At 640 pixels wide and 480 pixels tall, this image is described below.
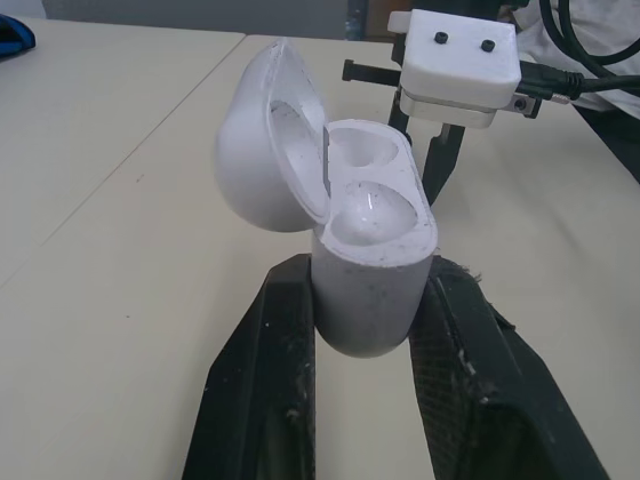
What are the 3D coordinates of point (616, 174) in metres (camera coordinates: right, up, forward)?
(0.230, 0.051, 0.344)

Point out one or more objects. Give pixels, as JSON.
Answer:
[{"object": "lid", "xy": [257, 142]}]

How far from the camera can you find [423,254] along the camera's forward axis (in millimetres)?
70

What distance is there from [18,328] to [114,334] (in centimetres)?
4.7

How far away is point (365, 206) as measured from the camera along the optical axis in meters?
0.076

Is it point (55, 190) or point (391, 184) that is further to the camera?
point (55, 190)

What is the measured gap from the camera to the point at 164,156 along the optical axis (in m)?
0.347

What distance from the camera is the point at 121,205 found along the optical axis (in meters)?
0.296

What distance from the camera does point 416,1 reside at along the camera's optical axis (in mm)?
237

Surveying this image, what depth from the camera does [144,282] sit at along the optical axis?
0.796ft

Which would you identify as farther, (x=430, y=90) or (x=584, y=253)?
(x=584, y=253)

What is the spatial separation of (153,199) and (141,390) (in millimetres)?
145

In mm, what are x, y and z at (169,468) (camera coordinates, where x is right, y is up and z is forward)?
(-56, -85, 170)

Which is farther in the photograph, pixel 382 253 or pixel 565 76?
pixel 565 76

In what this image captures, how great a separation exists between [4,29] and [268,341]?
1.953 ft

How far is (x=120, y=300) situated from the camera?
0.764 ft

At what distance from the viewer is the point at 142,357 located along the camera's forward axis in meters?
0.207

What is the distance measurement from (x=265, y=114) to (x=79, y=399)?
0.177 meters
